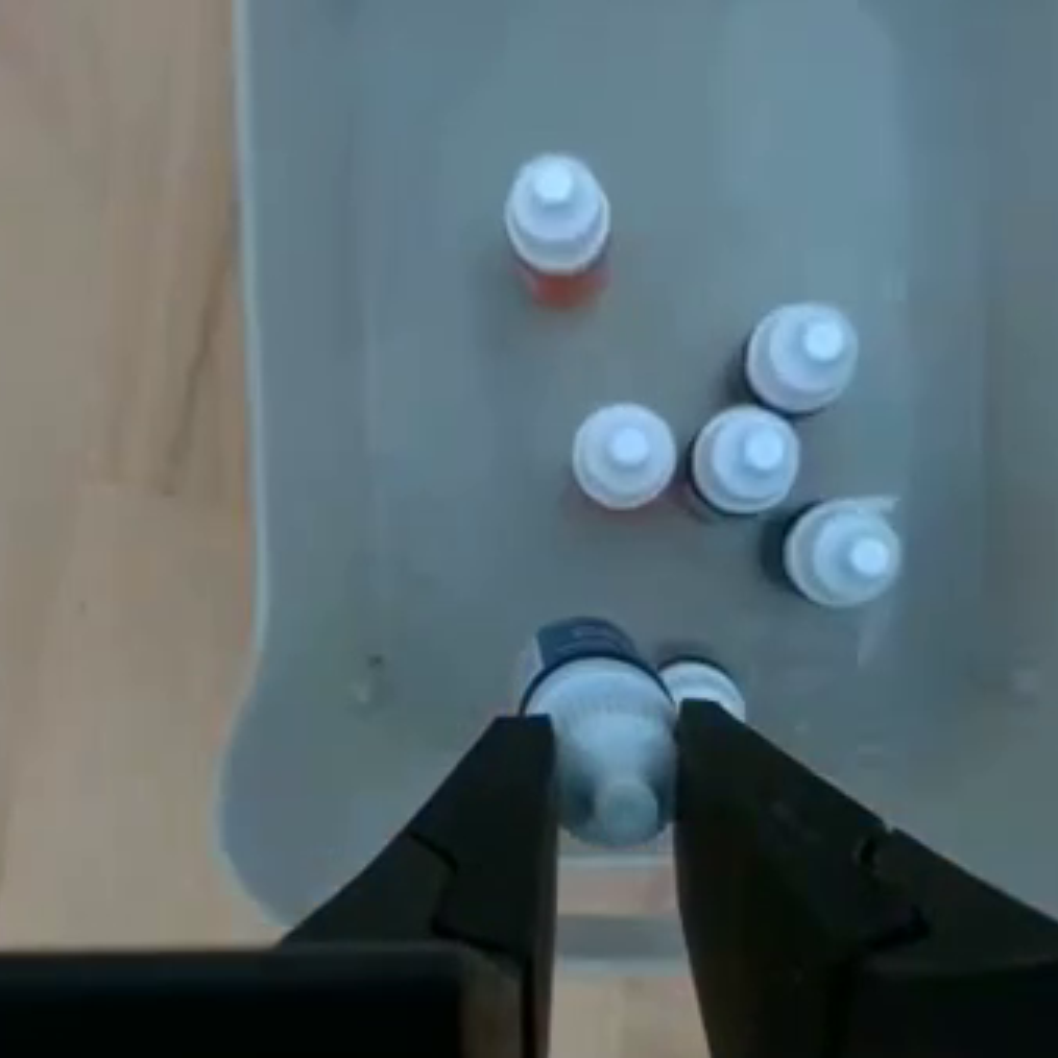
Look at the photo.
Is the 4 cm finger gap wide enough to fit the white cap at (621,458)?
yes
With respect to the image's vertical axis, is the small bottle at (558,208) displaced down or up from the white cap at (621,458)?
up
